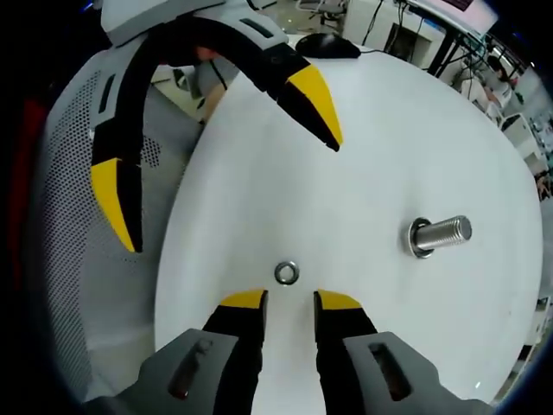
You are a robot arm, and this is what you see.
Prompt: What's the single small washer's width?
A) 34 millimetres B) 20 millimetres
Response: B

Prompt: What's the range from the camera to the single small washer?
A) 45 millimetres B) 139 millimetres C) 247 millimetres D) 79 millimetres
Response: B

